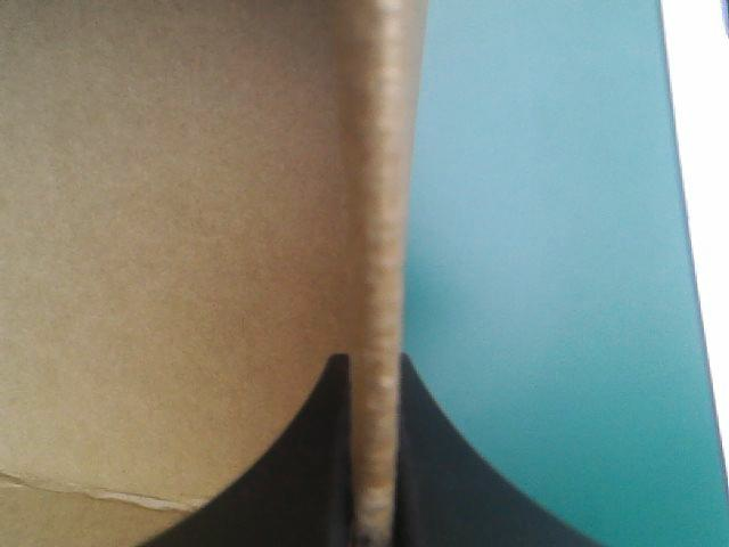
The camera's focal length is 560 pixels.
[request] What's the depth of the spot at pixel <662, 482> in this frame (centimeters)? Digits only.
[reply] 23.3
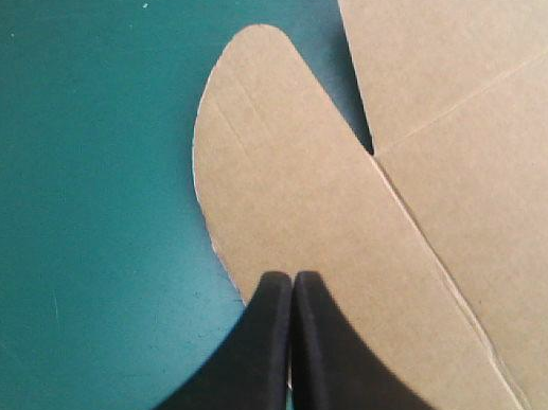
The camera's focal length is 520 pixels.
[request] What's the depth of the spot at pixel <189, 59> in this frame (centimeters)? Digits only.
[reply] 29.9
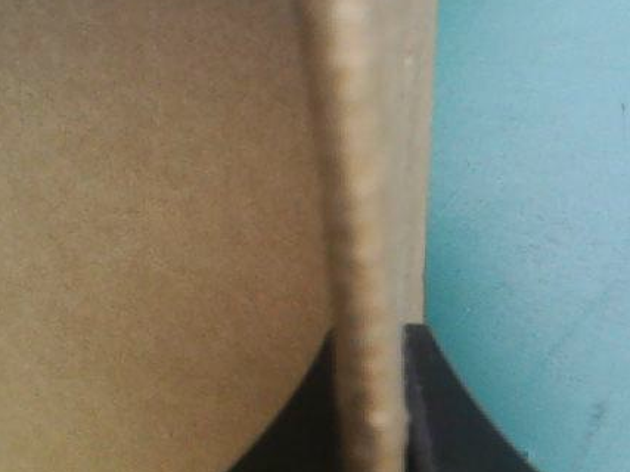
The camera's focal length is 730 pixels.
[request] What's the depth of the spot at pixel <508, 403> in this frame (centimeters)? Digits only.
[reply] 33.8
